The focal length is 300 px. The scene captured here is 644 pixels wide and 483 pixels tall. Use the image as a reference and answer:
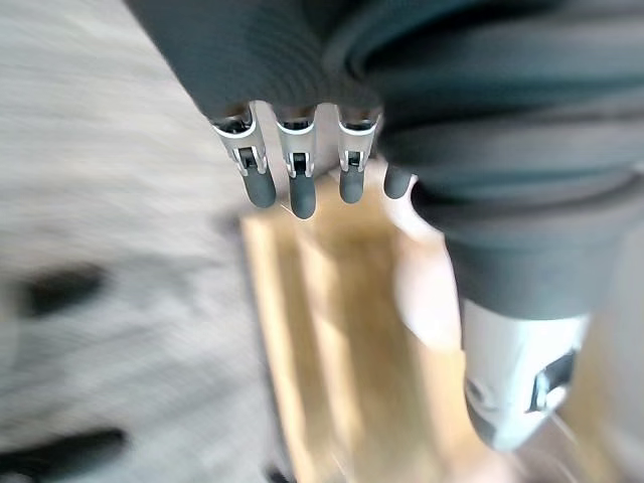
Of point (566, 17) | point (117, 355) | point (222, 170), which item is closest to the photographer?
point (566, 17)

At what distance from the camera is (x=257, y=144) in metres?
0.125

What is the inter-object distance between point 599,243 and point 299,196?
0.132m

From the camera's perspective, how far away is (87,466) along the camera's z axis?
436mm

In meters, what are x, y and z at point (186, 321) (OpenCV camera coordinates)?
(-0.256, 0.129, 0.540)

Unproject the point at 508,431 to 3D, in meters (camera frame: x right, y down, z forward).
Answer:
(0.043, 0.043, 0.072)

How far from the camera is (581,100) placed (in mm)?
39

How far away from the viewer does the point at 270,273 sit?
54.4 centimetres

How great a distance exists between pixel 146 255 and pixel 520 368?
573mm

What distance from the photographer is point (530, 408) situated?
2.73 inches

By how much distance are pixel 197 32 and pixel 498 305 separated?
80 millimetres

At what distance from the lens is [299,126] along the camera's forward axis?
119 mm

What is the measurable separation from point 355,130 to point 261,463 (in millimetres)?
677

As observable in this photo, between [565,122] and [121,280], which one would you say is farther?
[121,280]

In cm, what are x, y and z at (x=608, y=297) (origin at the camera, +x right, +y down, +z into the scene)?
(31.1, 5.4, 33.6)

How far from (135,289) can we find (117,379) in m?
0.142

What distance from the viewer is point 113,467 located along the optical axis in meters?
0.455

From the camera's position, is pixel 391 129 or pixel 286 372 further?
pixel 286 372

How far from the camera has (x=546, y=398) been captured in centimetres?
6.8

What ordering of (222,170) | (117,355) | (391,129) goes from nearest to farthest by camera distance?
1. (391,129)
2. (117,355)
3. (222,170)

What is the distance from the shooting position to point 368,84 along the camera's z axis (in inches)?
2.29

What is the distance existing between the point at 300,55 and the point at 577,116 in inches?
1.97

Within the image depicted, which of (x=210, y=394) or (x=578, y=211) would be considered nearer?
(x=578, y=211)
